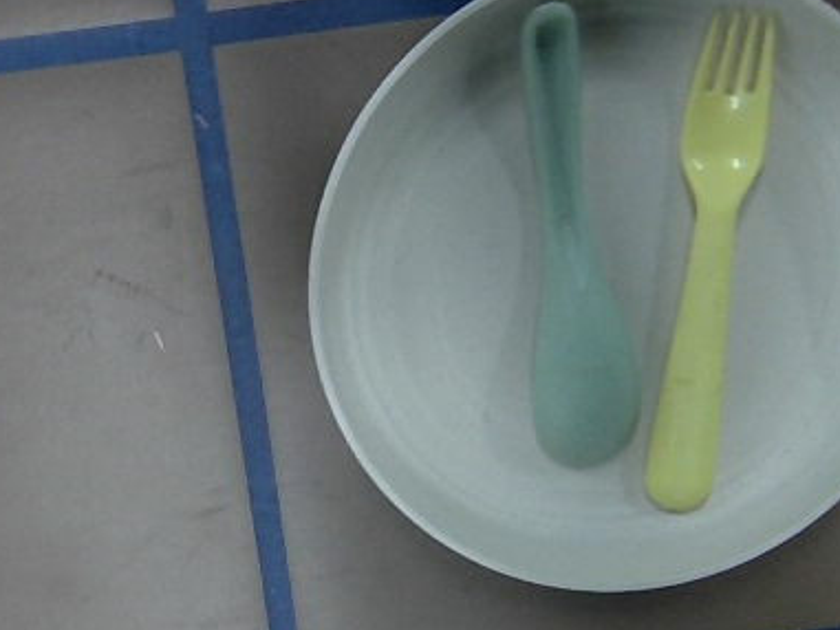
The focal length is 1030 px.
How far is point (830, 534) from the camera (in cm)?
37.6
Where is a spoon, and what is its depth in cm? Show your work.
Location: (585, 390)
Opposite edges: (576, 20), (588, 464)
Apparent size = √((588 − 576)² + (464 − 20)²) = 444 px
True size ≈ 14.6 cm
Depth = focal length × true size ÷ apparent size = 1030 × 14.6 ÷ 444 = 33.9 cm
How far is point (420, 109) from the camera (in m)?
0.324
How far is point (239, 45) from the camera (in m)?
0.319
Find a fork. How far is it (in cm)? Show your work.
Location: (733, 82)
Opposite edges: (671, 510), (742, 11)
Apparent size = √((742 − 671)² + (510 − 11)²) = 504 px
True size ≈ 16.1 cm
Depth = focal length × true size ÷ apparent size = 1030 × 16.1 ÷ 504 = 32.9 cm
